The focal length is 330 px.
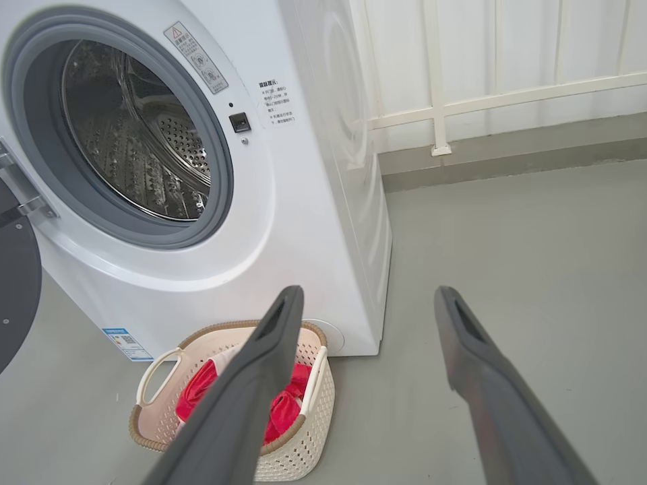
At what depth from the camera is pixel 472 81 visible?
4.047 ft

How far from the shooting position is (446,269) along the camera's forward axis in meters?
0.84

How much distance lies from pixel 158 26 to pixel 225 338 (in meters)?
0.50

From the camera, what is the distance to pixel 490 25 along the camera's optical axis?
1.13 m

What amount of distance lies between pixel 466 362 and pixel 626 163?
1417mm

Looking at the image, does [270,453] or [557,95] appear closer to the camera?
[270,453]

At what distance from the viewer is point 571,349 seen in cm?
54.3

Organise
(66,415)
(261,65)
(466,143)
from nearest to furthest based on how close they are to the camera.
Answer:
(261,65) → (66,415) → (466,143)

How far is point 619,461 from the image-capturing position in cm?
37.9

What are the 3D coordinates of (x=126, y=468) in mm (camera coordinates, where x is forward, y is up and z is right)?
(615, -426, -373)

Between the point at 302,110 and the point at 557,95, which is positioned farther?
the point at 557,95

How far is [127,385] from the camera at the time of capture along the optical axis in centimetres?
81.5

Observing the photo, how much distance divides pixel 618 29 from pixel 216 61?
1.38m

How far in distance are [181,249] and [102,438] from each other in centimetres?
46.0

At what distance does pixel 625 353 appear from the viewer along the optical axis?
502 mm

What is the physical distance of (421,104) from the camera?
1.30 m

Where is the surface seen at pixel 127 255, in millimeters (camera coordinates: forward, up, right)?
(638, -26, -356)

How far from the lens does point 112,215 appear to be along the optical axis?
625 mm

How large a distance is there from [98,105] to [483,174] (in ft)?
3.80

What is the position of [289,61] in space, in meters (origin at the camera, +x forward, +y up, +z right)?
(0.384, 0.197, -0.037)

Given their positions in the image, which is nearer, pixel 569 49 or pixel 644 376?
pixel 644 376

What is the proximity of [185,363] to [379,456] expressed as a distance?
39.0 cm

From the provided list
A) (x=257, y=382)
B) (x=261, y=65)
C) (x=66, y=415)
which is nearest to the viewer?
(x=257, y=382)
